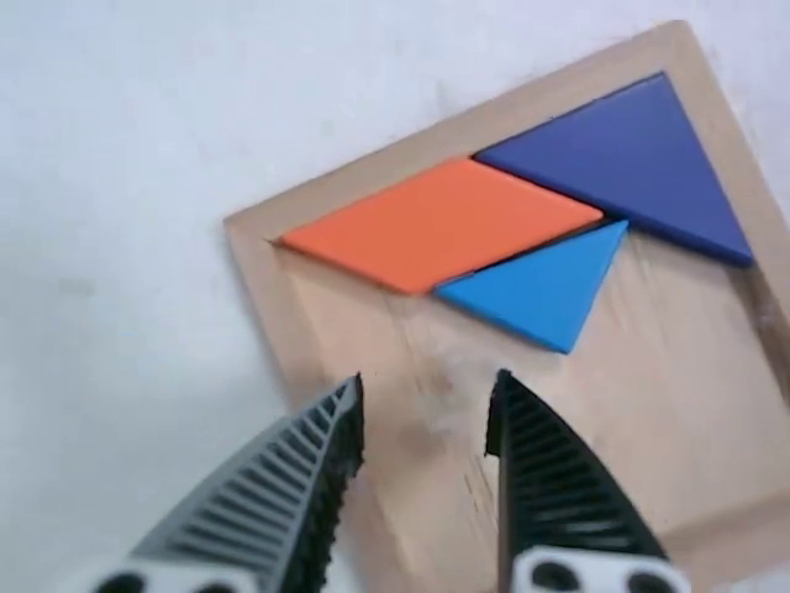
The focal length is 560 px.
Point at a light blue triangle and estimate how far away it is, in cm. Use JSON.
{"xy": [543, 290], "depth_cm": 12.6}
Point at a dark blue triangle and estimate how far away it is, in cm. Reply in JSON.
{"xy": [623, 153], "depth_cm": 12.7}
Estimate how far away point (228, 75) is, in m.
0.14
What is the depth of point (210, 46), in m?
0.14
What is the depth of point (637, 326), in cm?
13.2
